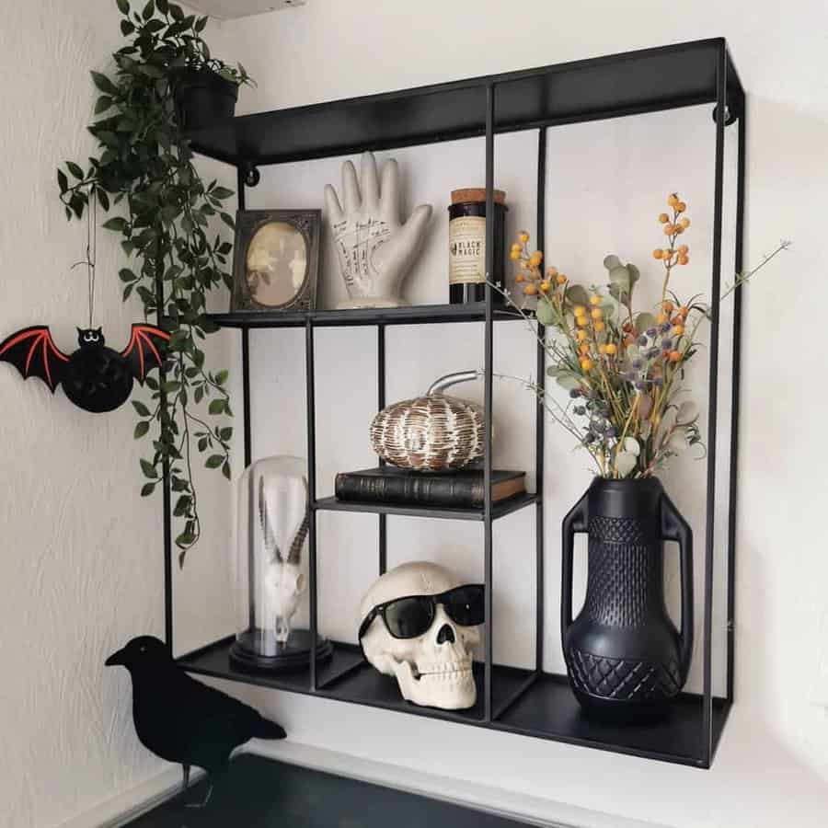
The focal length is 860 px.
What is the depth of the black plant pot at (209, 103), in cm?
139.4
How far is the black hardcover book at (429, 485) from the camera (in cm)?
128.1
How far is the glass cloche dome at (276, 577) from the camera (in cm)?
147.8
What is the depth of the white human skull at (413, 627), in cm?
129.6
